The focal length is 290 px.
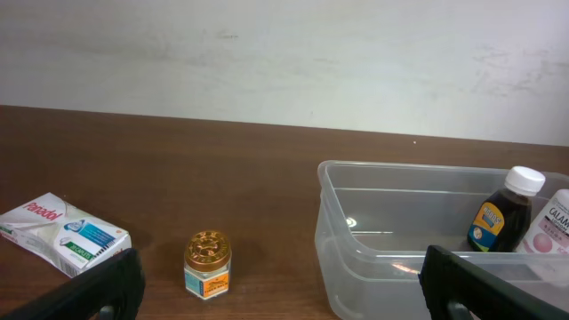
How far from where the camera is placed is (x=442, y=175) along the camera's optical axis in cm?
33.3

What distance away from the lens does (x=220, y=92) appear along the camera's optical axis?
590mm

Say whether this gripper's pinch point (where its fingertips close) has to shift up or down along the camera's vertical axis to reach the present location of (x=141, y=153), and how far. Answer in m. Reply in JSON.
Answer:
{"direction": "up", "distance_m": 0.046}

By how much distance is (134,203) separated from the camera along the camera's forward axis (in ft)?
1.188

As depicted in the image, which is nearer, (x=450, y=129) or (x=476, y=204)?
(x=476, y=204)

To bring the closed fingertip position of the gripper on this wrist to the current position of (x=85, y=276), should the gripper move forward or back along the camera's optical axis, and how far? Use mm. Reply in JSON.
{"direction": "back", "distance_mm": 23}

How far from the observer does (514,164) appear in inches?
23.60

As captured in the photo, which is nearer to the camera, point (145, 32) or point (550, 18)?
point (145, 32)

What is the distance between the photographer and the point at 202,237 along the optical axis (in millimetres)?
255

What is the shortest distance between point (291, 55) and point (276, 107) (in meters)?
0.109

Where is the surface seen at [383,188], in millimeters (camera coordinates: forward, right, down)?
(333, 113, 32)

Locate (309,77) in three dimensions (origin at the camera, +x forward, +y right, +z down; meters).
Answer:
(0.592, 0.049, -0.170)

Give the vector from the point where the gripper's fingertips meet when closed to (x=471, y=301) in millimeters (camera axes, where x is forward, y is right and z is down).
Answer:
(-24, 47, 2)

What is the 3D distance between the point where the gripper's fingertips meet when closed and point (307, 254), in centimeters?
24.0

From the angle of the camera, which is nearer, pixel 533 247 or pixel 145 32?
pixel 533 247

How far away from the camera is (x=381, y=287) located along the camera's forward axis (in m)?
0.229

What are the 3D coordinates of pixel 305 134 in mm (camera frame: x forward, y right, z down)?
(608, 41, -55)

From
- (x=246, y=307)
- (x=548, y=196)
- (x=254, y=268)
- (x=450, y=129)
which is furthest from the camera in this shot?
(x=450, y=129)

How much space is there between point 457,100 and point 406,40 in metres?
0.192

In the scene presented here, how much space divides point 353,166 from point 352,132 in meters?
0.350

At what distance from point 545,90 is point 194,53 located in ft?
2.556

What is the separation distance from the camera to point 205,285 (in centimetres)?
24.5

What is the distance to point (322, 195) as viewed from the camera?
0.276 m

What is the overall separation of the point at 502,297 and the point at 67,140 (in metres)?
0.583

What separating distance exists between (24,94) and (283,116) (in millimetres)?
506

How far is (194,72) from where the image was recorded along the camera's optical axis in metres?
0.566

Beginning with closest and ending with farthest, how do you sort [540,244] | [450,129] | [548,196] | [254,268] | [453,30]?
1. [254,268]
2. [540,244]
3. [548,196]
4. [453,30]
5. [450,129]
